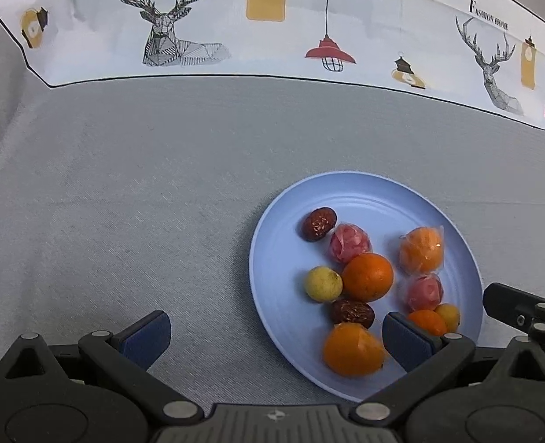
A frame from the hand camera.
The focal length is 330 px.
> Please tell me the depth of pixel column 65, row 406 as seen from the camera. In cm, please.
Maybe 5.1 cm.
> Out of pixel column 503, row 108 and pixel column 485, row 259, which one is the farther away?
Pixel column 503, row 108 is farther.
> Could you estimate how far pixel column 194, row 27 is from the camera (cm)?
Pixel column 194, row 27 sits about 42.3 cm away.
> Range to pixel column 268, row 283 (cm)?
About 23.4 cm.
